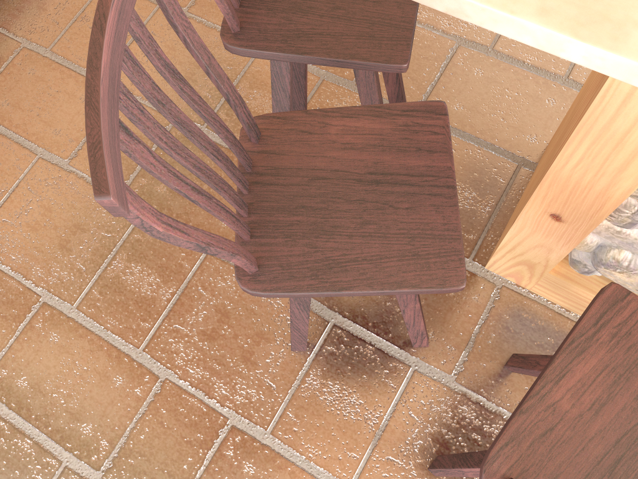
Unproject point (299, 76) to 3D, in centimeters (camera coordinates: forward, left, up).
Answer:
(178, 6, 52)

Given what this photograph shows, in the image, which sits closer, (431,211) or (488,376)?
(431,211)

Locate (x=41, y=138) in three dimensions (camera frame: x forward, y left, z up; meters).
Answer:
(2.20, 1.11, 0.40)

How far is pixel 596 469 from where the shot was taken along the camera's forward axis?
2.83ft

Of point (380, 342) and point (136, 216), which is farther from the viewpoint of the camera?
point (380, 342)

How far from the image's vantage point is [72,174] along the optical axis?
6.99ft

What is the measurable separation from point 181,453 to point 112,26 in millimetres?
1439

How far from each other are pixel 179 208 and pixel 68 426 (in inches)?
32.3

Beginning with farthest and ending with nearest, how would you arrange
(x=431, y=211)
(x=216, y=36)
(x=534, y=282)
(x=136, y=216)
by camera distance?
1. (x=216, y=36)
2. (x=534, y=282)
3. (x=431, y=211)
4. (x=136, y=216)

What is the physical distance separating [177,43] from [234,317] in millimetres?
1197

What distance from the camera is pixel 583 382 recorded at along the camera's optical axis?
91 cm

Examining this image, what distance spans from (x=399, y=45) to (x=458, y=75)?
1.05 m

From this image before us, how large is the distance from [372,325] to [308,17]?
3.30ft

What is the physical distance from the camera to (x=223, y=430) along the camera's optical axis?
1760 mm

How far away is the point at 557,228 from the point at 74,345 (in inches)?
62.1

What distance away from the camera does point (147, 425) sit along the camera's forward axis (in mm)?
1788

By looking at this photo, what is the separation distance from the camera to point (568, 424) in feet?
2.92

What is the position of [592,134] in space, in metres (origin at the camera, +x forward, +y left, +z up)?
(1.01, -0.50, 0.19)

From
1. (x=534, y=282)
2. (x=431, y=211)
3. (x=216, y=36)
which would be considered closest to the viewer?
(x=431, y=211)

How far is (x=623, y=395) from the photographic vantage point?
90 centimetres

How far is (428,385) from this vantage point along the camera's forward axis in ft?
5.74

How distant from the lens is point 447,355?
1.77 metres
